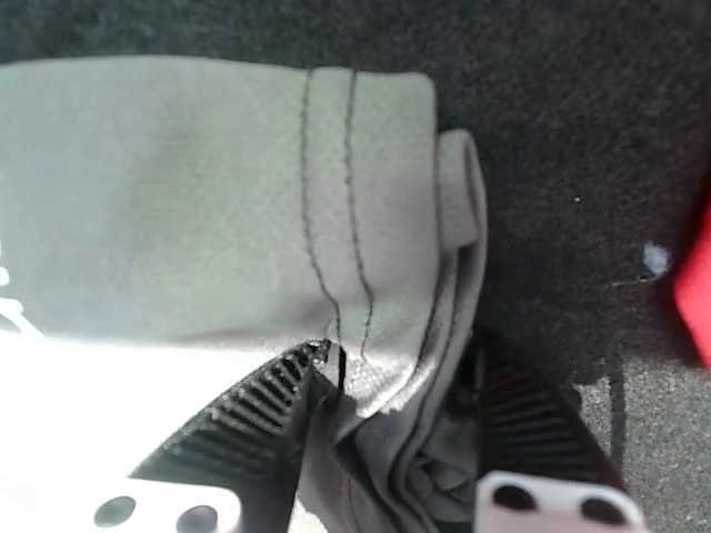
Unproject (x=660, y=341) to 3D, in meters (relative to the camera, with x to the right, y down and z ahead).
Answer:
(0.071, 0.019, 0.116)

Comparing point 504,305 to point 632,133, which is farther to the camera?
point 504,305

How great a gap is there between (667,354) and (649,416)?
22 mm

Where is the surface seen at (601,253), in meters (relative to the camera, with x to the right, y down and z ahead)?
(0.053, -0.001, 0.106)

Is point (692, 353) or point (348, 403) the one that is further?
point (348, 403)

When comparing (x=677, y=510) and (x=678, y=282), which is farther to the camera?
(x=677, y=510)

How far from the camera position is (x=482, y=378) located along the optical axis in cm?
13.2

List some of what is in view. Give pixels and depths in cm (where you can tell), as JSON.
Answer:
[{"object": "dark table", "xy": [578, 132], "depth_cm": 9.4}, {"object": "folded grey shirt", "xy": [221, 199]}]

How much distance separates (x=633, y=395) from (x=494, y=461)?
46 millimetres

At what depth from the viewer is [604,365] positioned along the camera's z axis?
12.2 centimetres

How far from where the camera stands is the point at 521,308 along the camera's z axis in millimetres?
117

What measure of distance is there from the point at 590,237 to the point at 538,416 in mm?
44

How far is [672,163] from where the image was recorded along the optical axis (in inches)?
3.73

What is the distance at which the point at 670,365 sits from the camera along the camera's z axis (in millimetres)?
120

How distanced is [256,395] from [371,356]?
34 mm

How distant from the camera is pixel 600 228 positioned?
10.3cm

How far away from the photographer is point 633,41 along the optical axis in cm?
8.5

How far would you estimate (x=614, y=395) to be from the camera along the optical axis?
0.127 meters
